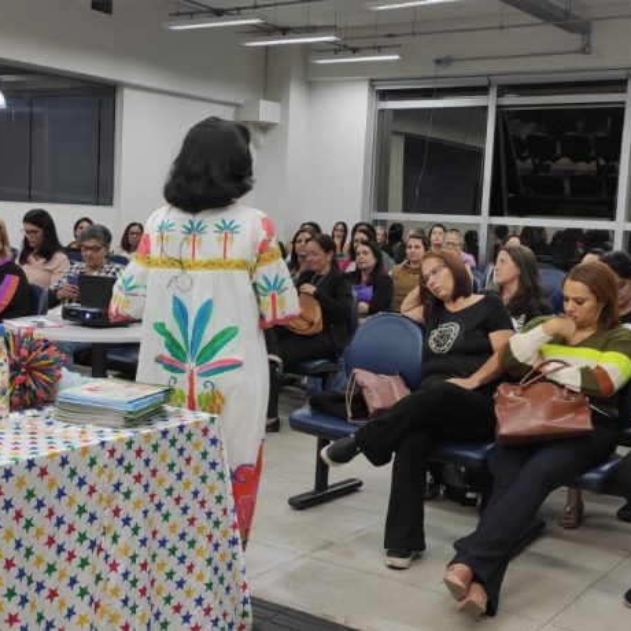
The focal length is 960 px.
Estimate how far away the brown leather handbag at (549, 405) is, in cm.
329.9
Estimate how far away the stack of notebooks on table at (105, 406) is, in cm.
232.4
